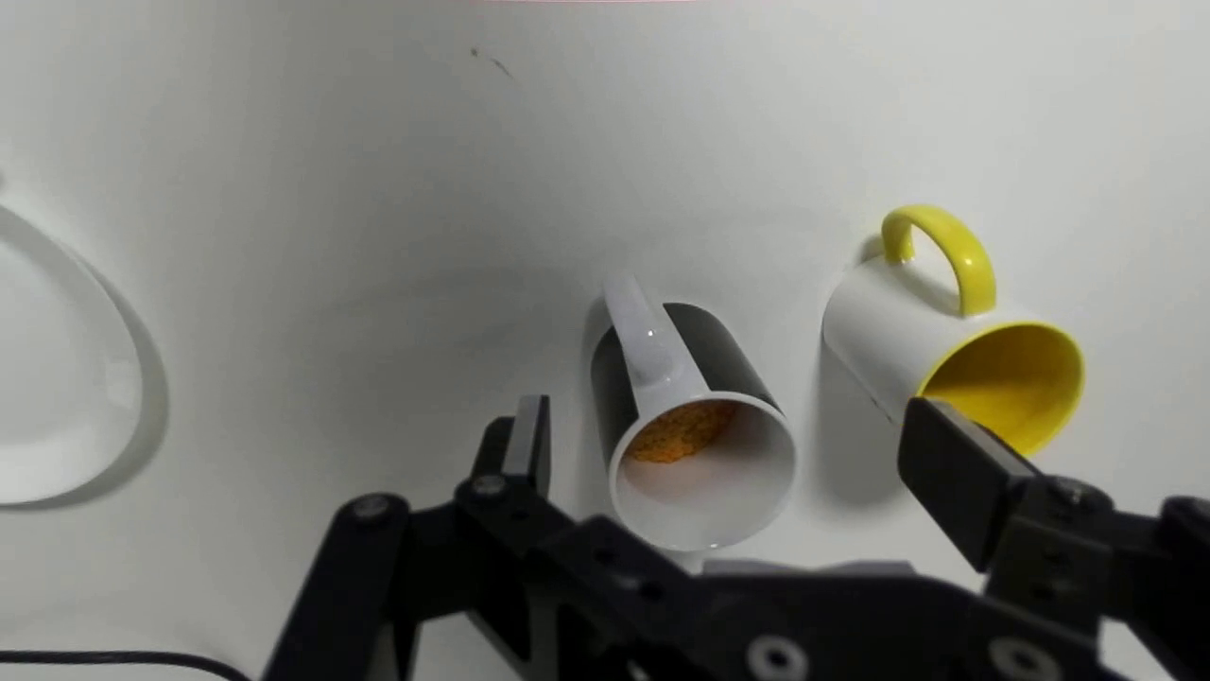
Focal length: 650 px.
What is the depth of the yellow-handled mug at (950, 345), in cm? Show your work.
True span ≈ 7.0 cm
Endpoints: (882, 410), (996, 302)
Span in pixels = sqrt((996 - 882)^2 + (410 - 302)^2) = 157 px
Distance = focal length * true span / span in pixels = 650 * 7.0 / 157 = 29.0 cm
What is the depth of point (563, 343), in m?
0.364
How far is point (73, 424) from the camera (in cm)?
35.2
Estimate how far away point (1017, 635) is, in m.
0.073
